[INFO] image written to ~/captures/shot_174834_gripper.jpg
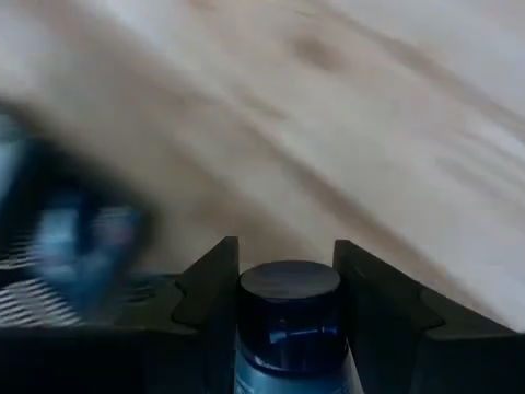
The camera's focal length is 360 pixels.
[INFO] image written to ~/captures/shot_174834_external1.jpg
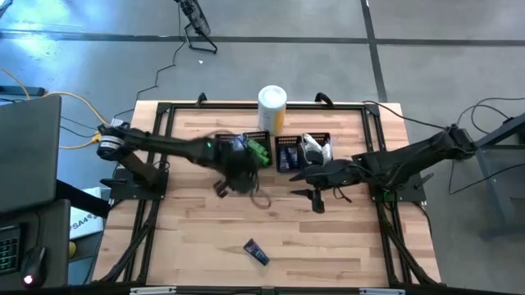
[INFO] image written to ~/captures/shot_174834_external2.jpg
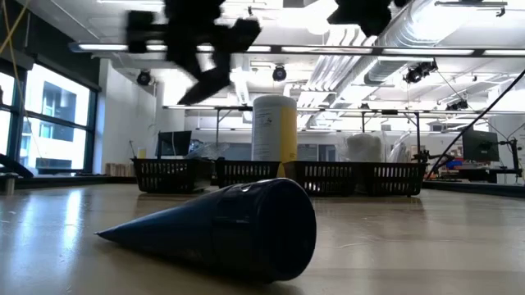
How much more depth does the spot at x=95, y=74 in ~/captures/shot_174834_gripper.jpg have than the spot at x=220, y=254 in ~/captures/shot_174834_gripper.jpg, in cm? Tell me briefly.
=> 20.3 cm behind.
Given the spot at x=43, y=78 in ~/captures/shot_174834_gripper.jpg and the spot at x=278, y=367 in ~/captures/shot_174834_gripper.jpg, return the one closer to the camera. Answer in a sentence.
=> That's the spot at x=278, y=367 in ~/captures/shot_174834_gripper.jpg.
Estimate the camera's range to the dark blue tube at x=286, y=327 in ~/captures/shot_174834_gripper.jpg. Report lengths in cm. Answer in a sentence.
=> That's 8.0 cm.
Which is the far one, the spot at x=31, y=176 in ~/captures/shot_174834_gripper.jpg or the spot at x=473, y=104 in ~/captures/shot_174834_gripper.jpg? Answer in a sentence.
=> That would be the spot at x=31, y=176 in ~/captures/shot_174834_gripper.jpg.
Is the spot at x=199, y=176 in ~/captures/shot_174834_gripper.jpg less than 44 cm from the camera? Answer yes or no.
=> yes
